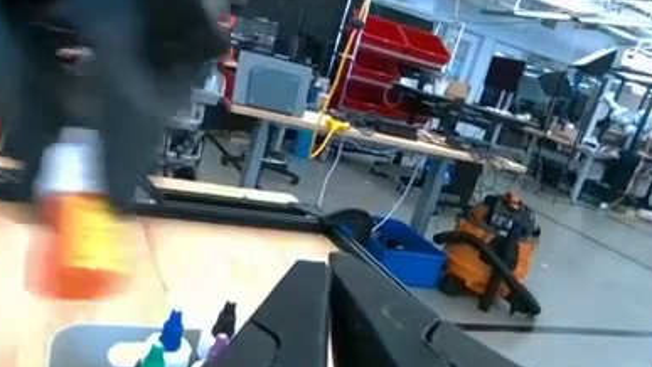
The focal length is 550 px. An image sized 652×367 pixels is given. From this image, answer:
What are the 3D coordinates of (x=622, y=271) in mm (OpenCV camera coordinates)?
(2219, 668, 4328)

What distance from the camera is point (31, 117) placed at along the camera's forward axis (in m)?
0.15

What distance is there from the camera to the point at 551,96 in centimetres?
541.3

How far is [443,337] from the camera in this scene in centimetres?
7.1

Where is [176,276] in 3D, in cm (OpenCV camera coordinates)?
(-17.1, 10.6, 60.5)

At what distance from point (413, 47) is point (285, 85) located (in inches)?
93.99

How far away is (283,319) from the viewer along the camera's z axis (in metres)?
0.07

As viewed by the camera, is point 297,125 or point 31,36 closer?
point 31,36

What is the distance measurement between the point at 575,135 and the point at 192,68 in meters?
5.87

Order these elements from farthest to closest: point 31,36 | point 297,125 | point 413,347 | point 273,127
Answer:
point 273,127, point 297,125, point 31,36, point 413,347

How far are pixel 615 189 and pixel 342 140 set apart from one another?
3936 millimetres

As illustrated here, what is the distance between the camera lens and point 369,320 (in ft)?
0.25

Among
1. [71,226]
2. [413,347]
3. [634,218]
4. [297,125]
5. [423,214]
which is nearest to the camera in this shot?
[413,347]

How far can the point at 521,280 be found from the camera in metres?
3.00

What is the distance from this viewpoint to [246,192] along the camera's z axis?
37.17 inches

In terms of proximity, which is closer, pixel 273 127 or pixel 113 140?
pixel 113 140

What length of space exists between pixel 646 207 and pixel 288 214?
18.448 ft

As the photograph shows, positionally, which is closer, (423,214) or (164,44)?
(164,44)

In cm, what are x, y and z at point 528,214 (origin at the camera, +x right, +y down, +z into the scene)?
(103.9, 16.2, 294.4)

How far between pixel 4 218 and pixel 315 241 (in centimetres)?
43.1

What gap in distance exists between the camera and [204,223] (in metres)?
0.77

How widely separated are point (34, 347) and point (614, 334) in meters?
3.28

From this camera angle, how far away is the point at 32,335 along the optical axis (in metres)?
0.43
